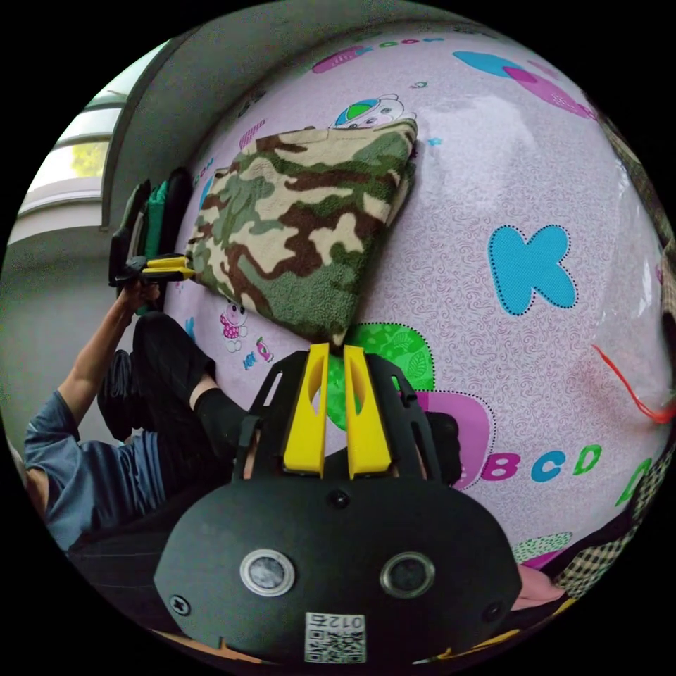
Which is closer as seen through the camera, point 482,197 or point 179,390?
point 482,197

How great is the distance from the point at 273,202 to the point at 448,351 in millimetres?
246

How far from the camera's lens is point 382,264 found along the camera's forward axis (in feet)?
0.563

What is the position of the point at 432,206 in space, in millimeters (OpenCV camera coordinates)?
(82, -119, 138)

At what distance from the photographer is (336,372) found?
0.692ft

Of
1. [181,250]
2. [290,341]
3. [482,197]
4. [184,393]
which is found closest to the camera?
[482,197]

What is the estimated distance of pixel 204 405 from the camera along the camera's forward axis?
30.3 centimetres

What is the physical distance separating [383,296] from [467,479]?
0.208 m

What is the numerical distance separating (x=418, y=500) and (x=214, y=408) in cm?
36.4

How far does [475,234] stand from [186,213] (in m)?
0.797

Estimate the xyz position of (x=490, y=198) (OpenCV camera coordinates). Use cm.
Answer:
(12.8, -12.1, 11.0)

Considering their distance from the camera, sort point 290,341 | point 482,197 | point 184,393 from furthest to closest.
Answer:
1. point 184,393
2. point 290,341
3. point 482,197

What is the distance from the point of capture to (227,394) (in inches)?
14.29

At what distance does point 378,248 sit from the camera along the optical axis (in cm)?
17.0

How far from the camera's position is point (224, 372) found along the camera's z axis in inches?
13.93

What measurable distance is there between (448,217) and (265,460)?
0.203 metres

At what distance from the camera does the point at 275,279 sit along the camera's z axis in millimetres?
197

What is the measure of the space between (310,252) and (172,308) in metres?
0.693

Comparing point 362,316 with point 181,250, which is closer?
point 362,316

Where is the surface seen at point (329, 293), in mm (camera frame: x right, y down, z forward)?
(-8, -42, 169)

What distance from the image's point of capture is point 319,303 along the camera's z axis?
0.575 feet

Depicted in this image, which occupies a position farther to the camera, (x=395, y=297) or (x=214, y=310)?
(x=214, y=310)

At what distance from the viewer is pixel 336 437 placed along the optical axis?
0.228m
